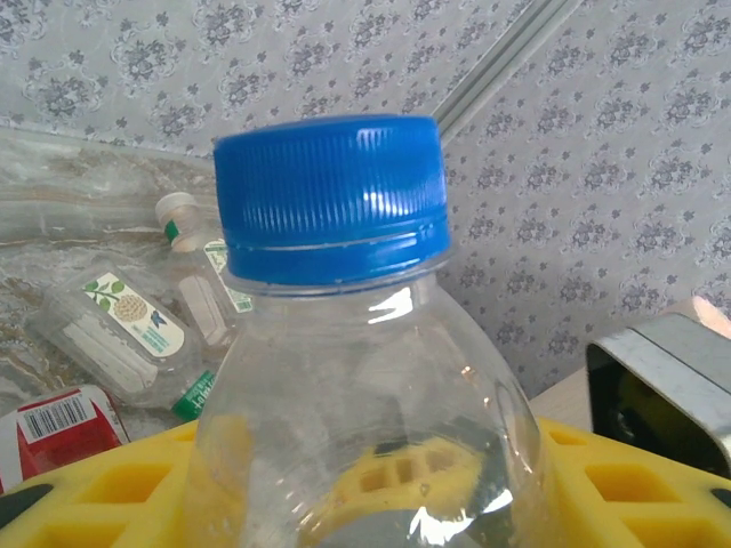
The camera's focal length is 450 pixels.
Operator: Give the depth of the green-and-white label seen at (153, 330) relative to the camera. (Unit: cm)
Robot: 32.6 cm.
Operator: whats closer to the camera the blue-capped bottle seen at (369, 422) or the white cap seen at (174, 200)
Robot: The blue-capped bottle.
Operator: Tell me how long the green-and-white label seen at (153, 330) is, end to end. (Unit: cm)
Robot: 7.7 cm.
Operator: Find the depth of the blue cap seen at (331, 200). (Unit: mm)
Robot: 57 mm.
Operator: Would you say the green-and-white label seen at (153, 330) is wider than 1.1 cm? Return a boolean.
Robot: True
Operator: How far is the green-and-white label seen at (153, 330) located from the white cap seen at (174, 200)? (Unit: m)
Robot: 0.161 m.
